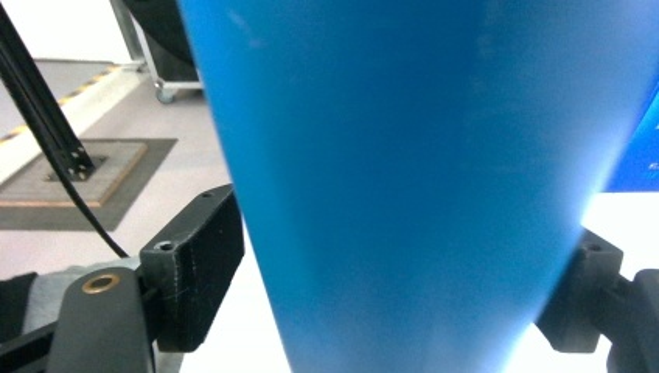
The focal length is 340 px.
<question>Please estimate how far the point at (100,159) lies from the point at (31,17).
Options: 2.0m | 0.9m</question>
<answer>2.0m</answer>
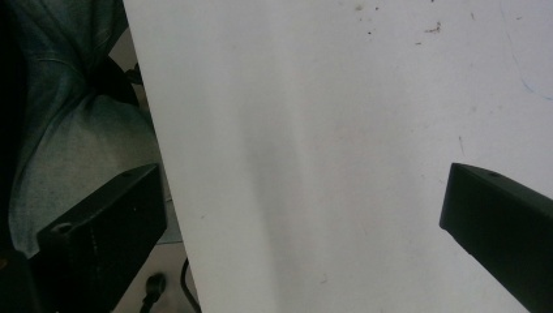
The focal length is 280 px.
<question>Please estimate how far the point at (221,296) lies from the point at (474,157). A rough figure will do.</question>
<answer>0.2m.</answer>
